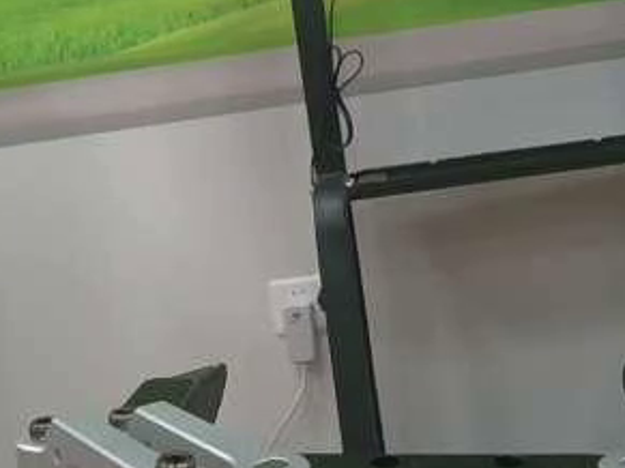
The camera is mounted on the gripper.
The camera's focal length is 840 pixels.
Give me the range from the camera to pixel column 286, row 170.
=> 126 cm.
How far is pixel column 576, row 59 from where the picture was taken?
=> 119 cm.
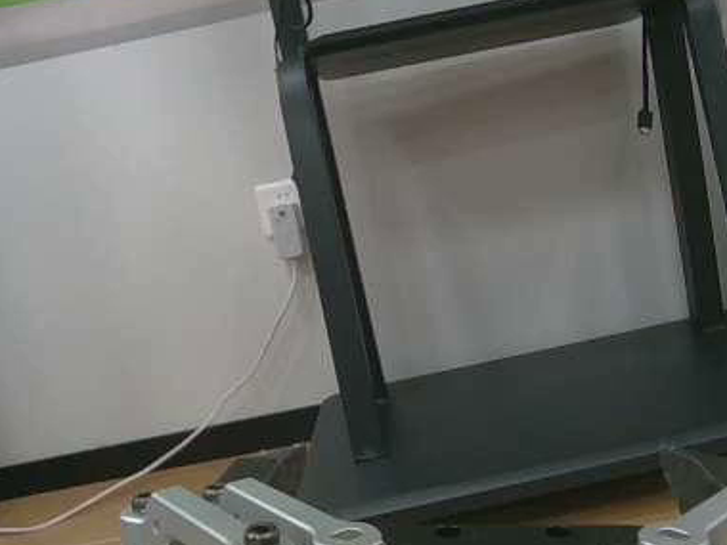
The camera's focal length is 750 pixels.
Give me the range from the camera to pixel column 85, row 220.
=> 126 cm.
How far is pixel column 502, row 278 from where the picture was taken?
=> 122 cm.
